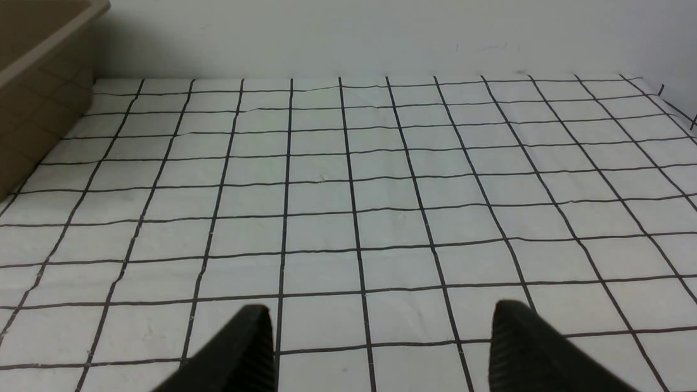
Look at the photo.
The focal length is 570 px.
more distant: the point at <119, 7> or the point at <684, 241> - The point at <119, 7>.
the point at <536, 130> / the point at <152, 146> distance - 12.5in.
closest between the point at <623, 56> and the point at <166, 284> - The point at <166, 284>.
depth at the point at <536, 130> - 18.9in.
